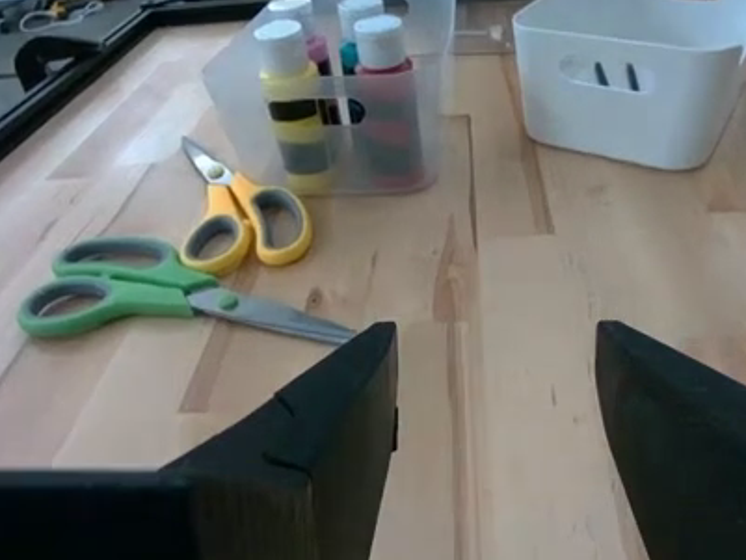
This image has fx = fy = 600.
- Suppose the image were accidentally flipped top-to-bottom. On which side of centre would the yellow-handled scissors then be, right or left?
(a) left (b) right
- (a) left
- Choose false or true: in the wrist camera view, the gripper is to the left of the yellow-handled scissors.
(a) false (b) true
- (a) false
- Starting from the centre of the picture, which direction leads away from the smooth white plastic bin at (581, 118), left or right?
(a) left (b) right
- (a) left
